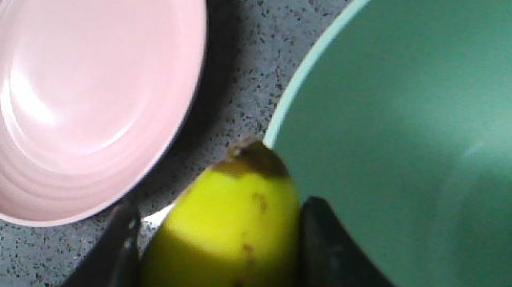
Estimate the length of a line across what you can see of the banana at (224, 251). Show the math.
Actual size ~ 2.8 cm
Endpoints: (147, 247), (297, 256)
Size in pixels = sqrt((297 - 147)**2 + (256 - 247)**2) = 150 px
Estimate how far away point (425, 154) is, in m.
0.19
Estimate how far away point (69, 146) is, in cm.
29.8
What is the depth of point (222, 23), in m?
0.28
